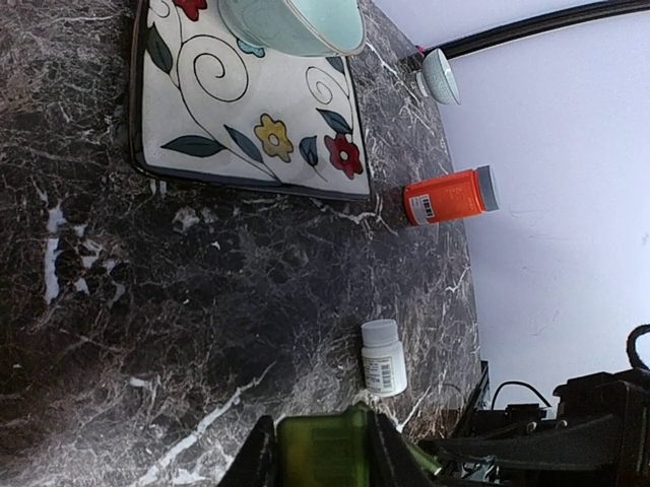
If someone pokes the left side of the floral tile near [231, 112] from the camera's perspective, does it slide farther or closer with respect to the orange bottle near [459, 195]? closer
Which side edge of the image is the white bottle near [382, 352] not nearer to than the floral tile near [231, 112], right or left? left
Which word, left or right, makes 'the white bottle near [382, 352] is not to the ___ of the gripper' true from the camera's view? left
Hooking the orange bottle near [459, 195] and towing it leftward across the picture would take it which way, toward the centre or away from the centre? toward the centre
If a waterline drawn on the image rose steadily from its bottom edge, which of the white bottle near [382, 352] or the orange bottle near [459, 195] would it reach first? the white bottle
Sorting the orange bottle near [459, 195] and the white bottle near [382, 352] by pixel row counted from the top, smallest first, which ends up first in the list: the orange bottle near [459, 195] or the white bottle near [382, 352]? the orange bottle
